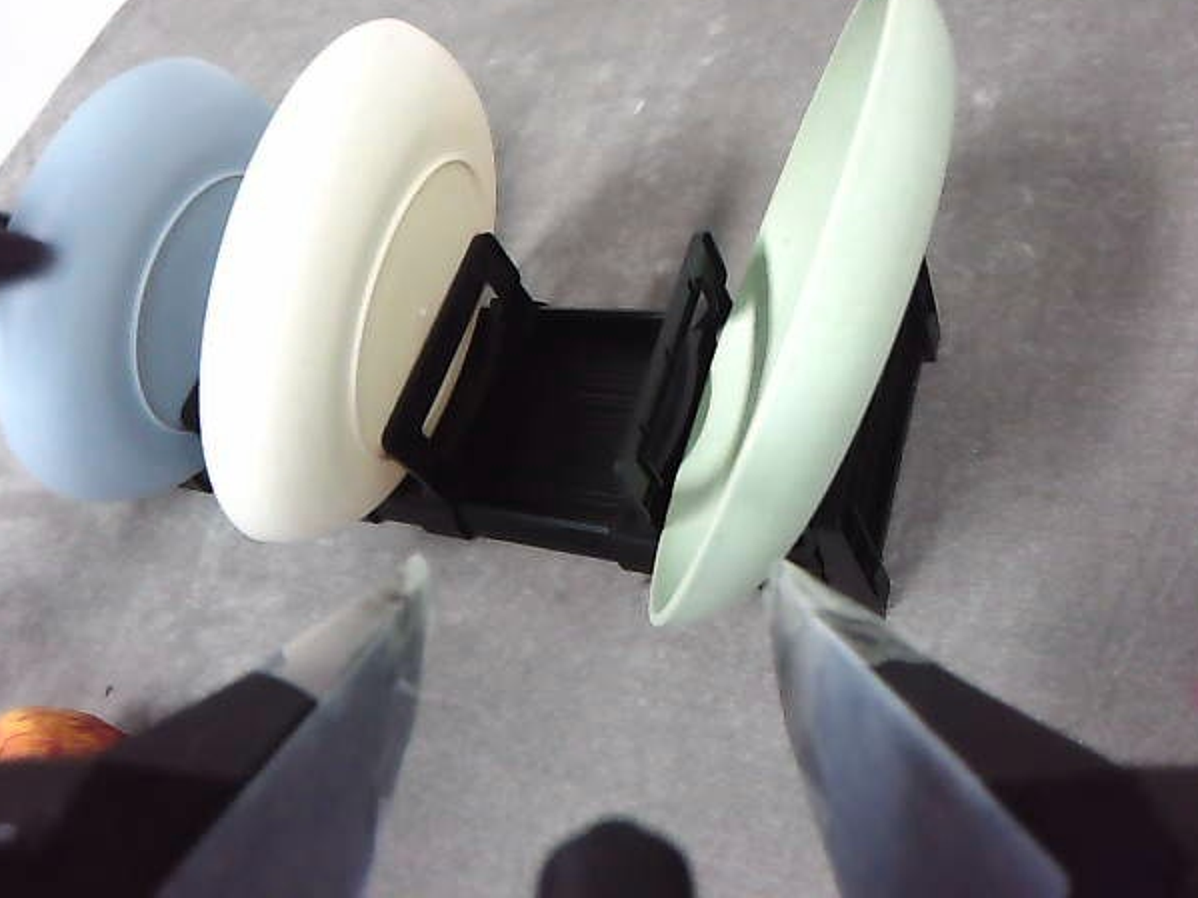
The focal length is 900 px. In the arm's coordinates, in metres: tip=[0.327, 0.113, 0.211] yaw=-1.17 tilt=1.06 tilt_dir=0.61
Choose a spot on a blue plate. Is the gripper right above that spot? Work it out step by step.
Blue plate: at (131, 189)
Where the gripper would land: (821, 860)
Gap right in the picture ≈ -0.195 m
Gap up in the picture ≈ 0.209 m
Picture right, in the arm's axes = (cos(yaw), sin(yaw)) = (cos(-1.17), sin(-1.17)) = (0.390, -0.921)
Picture up, in the arm's axes = (-sin(yaw), cos(yaw)) = (0.921, 0.390)
Move = gap right × picture right + gap up × picture up = -0.195 × (0.390, -0.921) + 0.209 × (0.921, 0.390) = (0.116, 0.261) m
New position = tip + move = (0.327, 0.113) + (0.116, 0.261) = (0.443, 0.374) m
Length of the move = √(0.116² + 0.261²) = 0.286 m
Lined up (within 0.02 m)? 0.286 ≥ 0.02, so no
